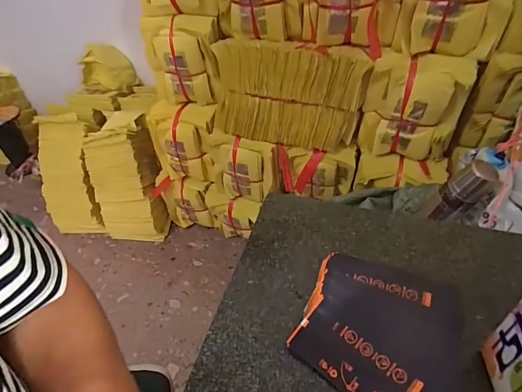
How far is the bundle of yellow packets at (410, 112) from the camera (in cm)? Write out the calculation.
Opposite edges: (431, 54), (415, 160)
Actual span ≈ 26.9 cm
Apparent span = √((431 - 415)² + (160 - 54)²) = 107 px
Focal length ≈ 340 px
Depth = focal length × actual span / apparent span = 340 × 26.9 / 107 = 85.5 cm
